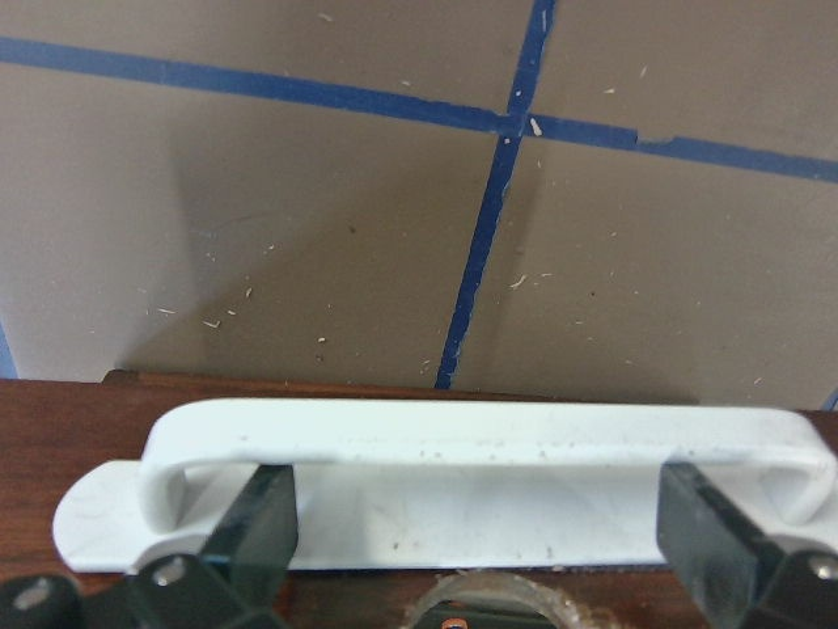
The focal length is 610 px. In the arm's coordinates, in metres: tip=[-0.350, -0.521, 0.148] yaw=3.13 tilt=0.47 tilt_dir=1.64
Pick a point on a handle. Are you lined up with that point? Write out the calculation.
Handle: at (485, 439)
Going straight down, the gripper lands at: (444, 196)
Error right in the image ≈ 0.001 m
Error up in the image ≈ 0.023 m (as if seen from straight overhead; perspective puts the point's pixel below the landing spot)
Image right, in the arm's axes = (cos(yaw), sin(yaw)) = (cos(3.13), sin(3.13)) = (-1.000, 0.012)
Image up, in the arm's axes = (-sin(yaw), cos(yaw)) = (-0.012, -1.000)
Move = error right × image right + error up × image up = 0.001 × (-1.000, 0.012) + 0.023 × (-0.012, -1.000) = (-0.001, -0.023) m
Goal = tip + move = (-0.350, -0.521) + (-0.001, -0.023) = (-0.351, -0.544) m
Distance to move = √((-0.001)² + (-0.023)²) = 0.023 m
Lined up (within 0.02 m)? 0.023 ≥ 0.02, so no
